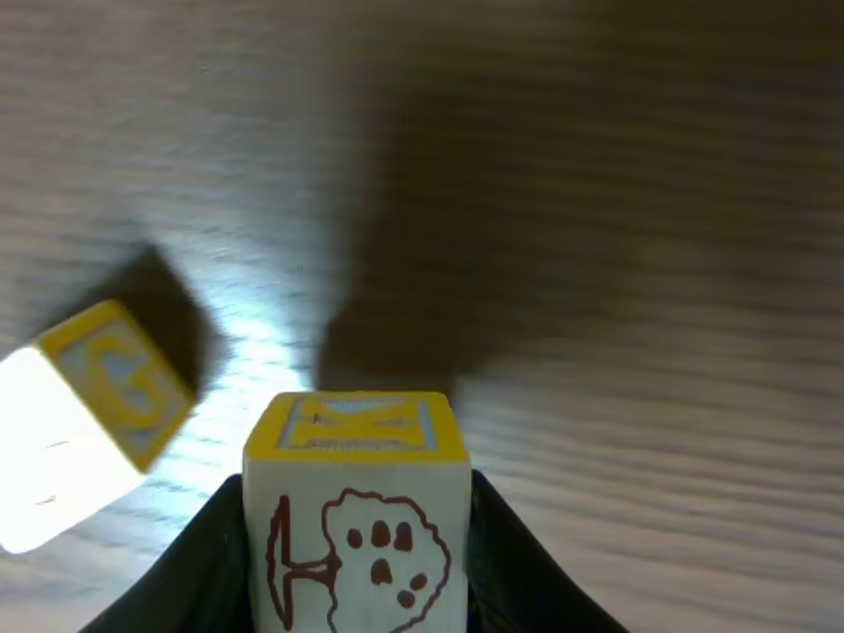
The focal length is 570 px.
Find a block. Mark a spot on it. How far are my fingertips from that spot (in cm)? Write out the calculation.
Where the fingertips would meet: at (345, 523), depth ≈ 9.5 cm
Block: at (357, 473), depth ≈ 7.5 cm
Ahead = object depth - fingertip depth = 7.5 - 9.5 = -2.0 cm
Right of the fingertips ≈ 0.2 cm
Down from the fingertips ≈ -1.4 cm
Straight-line distance = sqrt(ahead^2 + right^2 + down^2) = sqrt((-2.0)^2 + 0.2^2 + (-1.4)^2) = 2.4 cm
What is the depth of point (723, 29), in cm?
9.6
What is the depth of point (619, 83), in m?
0.10
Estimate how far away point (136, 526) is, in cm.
13.4
